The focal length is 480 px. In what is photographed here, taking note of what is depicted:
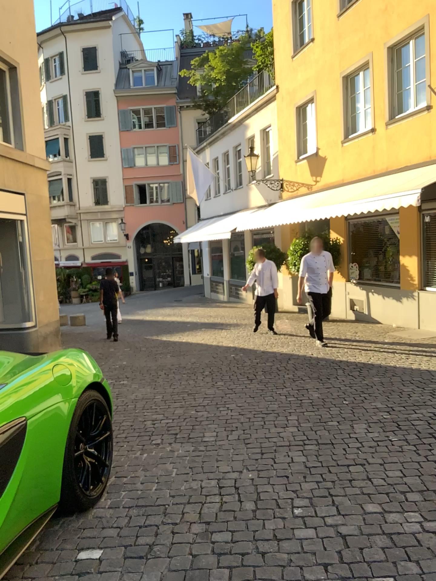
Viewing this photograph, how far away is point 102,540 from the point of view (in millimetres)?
2469

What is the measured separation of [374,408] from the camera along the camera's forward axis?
4215 mm

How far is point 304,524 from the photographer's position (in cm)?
246

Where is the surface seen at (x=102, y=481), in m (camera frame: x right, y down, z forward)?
(-0.72, 1.23, 3.02)

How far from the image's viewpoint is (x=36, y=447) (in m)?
2.34

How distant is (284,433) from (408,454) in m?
0.97

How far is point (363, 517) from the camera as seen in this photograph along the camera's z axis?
2.47 meters

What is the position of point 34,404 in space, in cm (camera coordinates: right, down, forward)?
(-89, 58, 235)

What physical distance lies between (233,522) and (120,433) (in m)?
1.86

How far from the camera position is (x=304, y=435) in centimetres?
378

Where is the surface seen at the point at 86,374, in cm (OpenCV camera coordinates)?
(-73, 51, 271)

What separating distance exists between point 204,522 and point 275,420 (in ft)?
5.76

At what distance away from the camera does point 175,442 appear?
3840 millimetres

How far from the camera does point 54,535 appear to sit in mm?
2561

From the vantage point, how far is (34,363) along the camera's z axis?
8.76 feet
